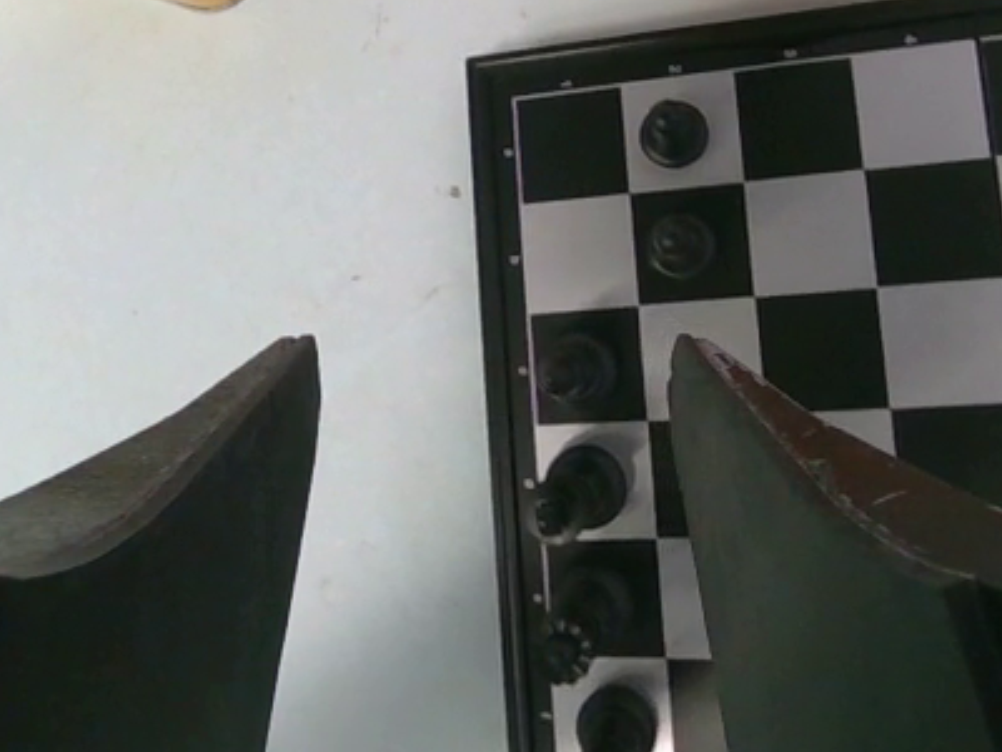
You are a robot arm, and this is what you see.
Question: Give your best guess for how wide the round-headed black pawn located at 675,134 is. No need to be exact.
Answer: 2cm.

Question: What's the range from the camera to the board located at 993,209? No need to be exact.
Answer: 28cm.

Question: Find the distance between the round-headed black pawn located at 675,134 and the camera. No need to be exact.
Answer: 30cm.

